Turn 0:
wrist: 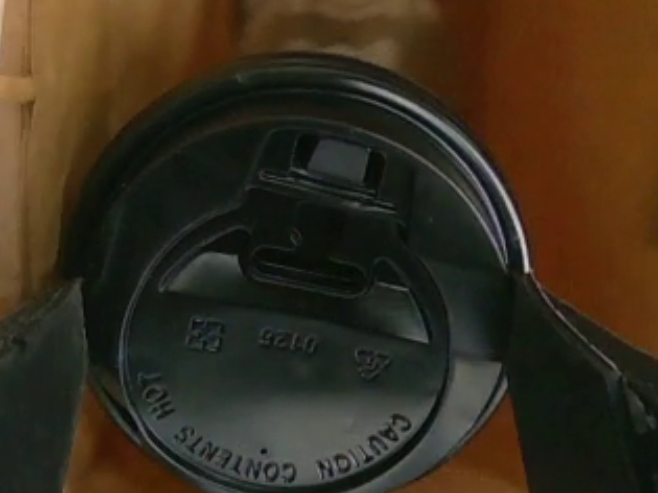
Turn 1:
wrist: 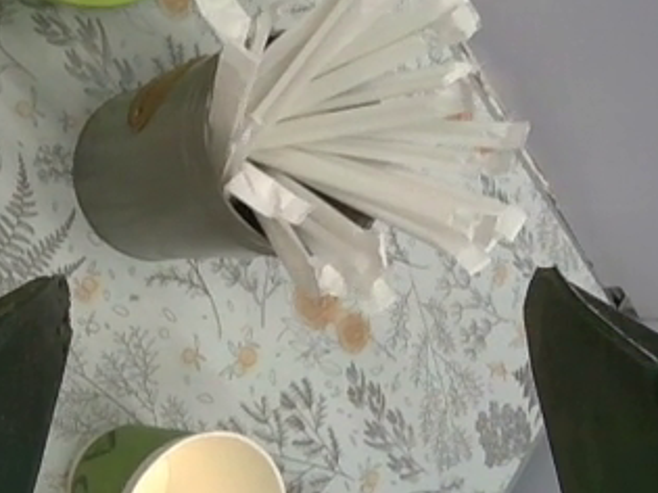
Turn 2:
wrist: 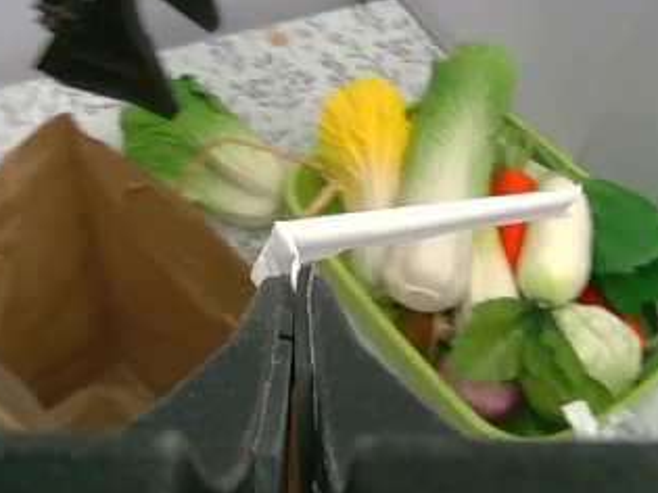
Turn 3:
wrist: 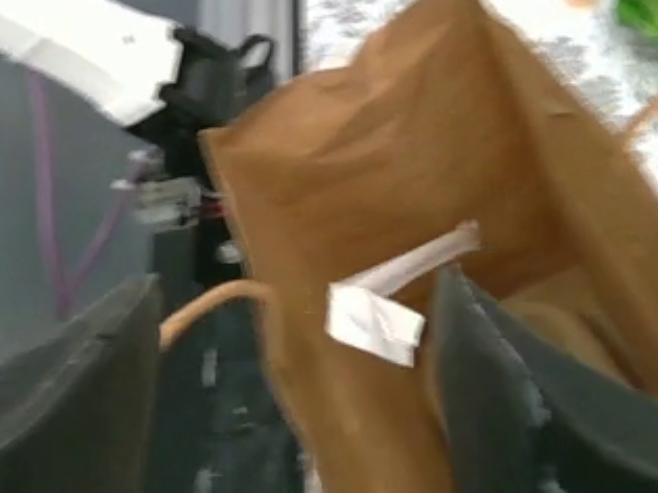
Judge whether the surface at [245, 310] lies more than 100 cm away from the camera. no
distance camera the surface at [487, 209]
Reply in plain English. Seen from the camera, the surface at [487, 209] lies at a depth of 38.3 cm.
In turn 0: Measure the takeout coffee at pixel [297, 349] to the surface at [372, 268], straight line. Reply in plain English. The distance of the takeout coffee at pixel [297, 349] from the surface at [372, 268] is about 2.0 cm.
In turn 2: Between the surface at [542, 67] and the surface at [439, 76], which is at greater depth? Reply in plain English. Between the surface at [542, 67] and the surface at [439, 76], the one lying at greater depth is the surface at [542, 67].
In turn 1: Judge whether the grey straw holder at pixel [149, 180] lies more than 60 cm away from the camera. no
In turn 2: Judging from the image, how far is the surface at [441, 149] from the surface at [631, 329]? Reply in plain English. Measured in 3D, the distance from the surface at [441, 149] to the surface at [631, 329] is 22.4 cm.
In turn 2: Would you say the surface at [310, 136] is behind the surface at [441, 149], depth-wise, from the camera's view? yes
